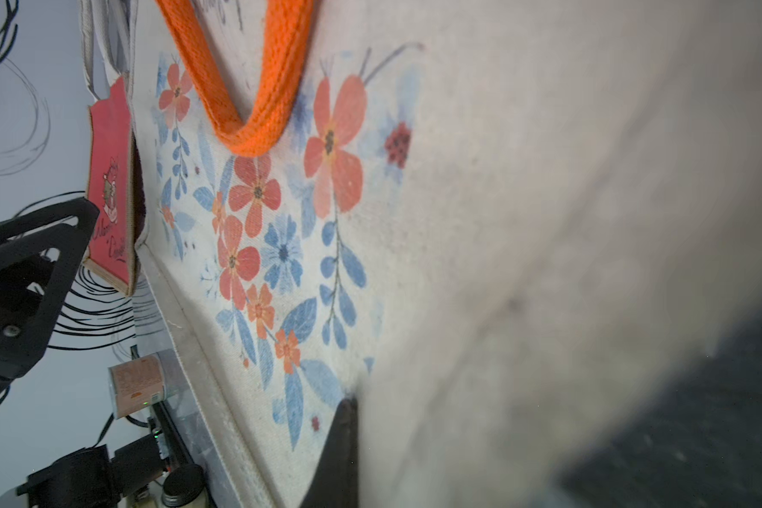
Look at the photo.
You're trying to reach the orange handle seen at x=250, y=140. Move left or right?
Easy: left.

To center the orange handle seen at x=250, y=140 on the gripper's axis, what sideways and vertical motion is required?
You'd move 49 mm to the left and 73 mm up.

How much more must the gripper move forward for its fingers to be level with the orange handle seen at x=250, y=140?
Roughly 57 mm.

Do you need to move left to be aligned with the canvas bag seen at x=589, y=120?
no

